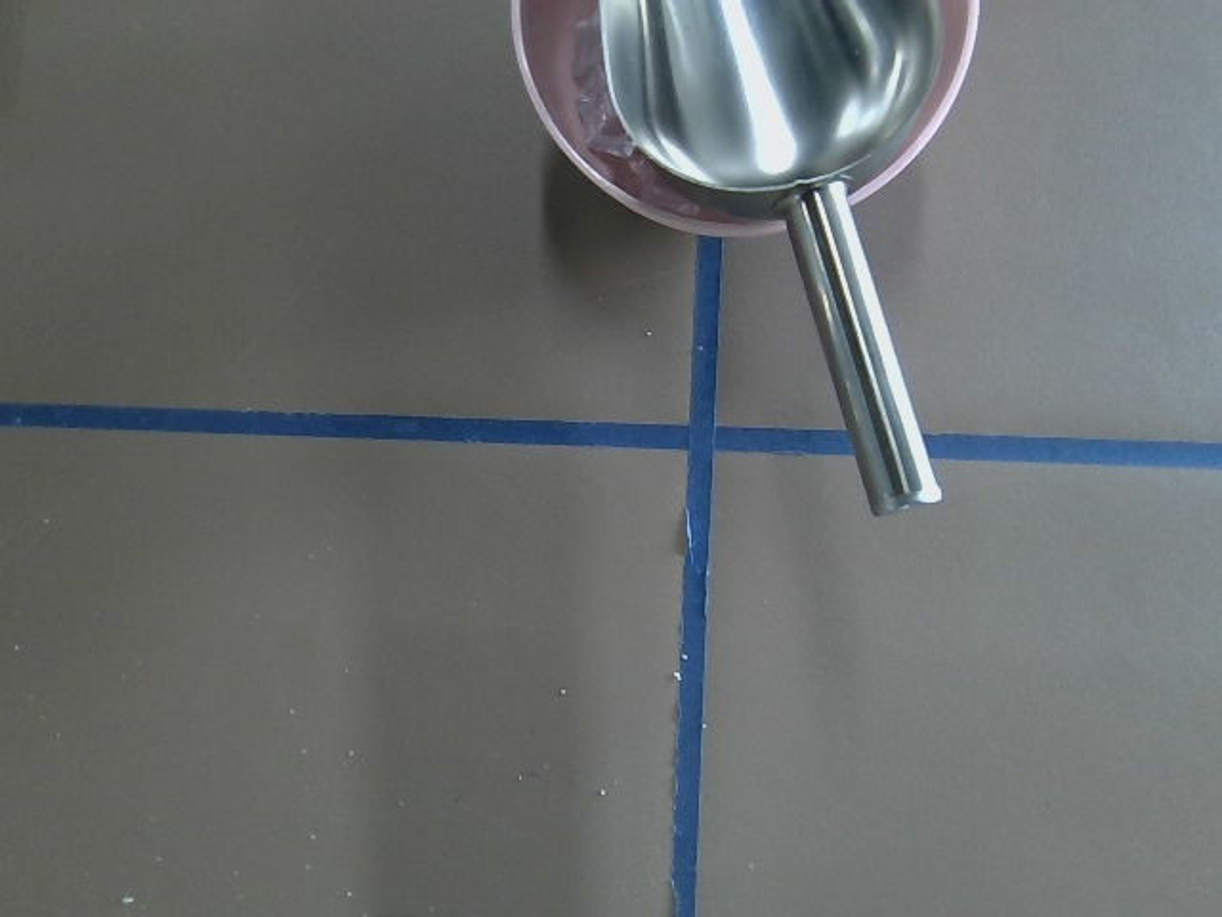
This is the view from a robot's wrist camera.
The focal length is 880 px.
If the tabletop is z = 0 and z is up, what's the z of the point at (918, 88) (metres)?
About 0.09 meters.
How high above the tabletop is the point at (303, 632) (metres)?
About 0.00 meters.
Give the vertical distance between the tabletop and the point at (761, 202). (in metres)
About 0.10 meters.
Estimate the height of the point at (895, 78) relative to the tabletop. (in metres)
About 0.09 meters.
